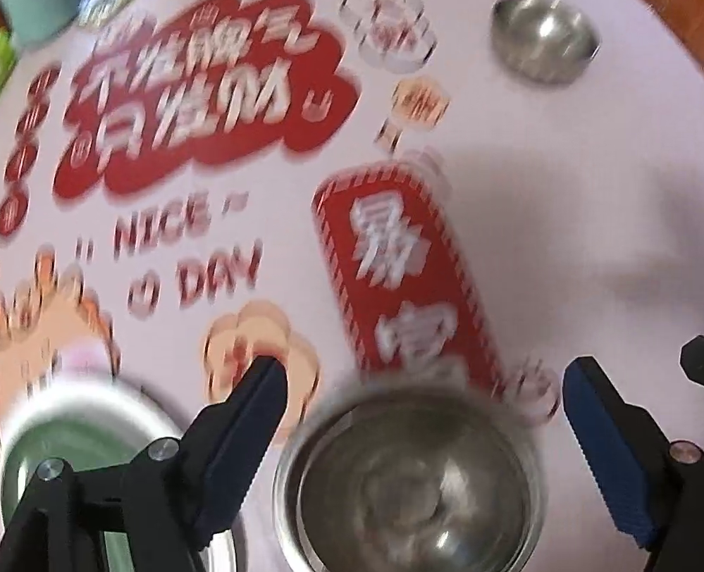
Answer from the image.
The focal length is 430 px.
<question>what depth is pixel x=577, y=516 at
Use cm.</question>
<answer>Its depth is about 24.6cm.</answer>
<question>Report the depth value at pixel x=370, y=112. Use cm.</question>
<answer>That's 36.5cm.</answer>
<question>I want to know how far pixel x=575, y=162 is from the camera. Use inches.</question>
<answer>About 13.4in.</answer>
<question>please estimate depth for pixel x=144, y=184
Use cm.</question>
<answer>That's 35.2cm.</answer>
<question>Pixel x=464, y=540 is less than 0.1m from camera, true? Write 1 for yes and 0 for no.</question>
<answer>0</answer>
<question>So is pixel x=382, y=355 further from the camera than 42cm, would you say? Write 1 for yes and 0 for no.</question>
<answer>0</answer>
